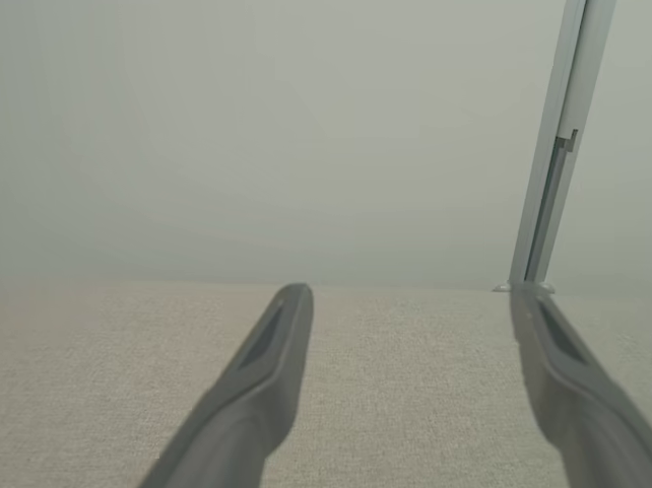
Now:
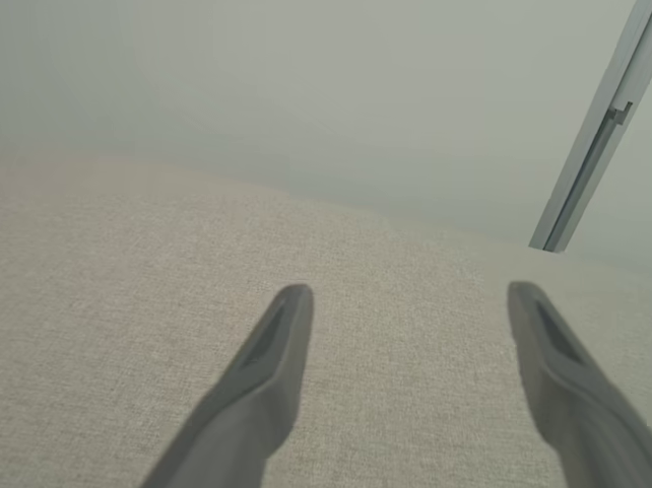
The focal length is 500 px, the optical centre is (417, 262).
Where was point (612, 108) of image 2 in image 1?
[559, 137]
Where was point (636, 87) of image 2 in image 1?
[577, 113]
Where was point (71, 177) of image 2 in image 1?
[29, 317]
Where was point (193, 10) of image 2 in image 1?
[139, 123]
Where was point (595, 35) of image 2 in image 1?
[527, 74]
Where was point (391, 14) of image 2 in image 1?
[328, 92]
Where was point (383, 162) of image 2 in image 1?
[348, 231]
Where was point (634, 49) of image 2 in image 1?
[567, 79]
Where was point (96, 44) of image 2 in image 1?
[52, 171]
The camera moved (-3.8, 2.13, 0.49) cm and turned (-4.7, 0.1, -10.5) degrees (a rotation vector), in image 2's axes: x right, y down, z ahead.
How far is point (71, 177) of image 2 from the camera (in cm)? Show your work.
In image 1: (29, 317)
Lens distortion: too large to triangulate
Estimated depth ≈ 36.9 cm
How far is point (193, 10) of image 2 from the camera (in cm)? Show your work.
In image 1: (139, 123)
Lens distortion: small
Corrected for the turn = (139, 123) rotated by (4.7, -0.1, 10.5) degrees = (164, 27)
Parallax in x = 164 - 193 = -29 px
Pixels from centre = 164 - 417 = -253 px
Depth = (focal length × move right - pixels from centre × move ahead) / parallax = (500 × (-3.8) - (-253) × 0.49) / (-29) = (-1900 - (-123.97)) / (-29) = -1776.03 / (-29) = 61.2 cm
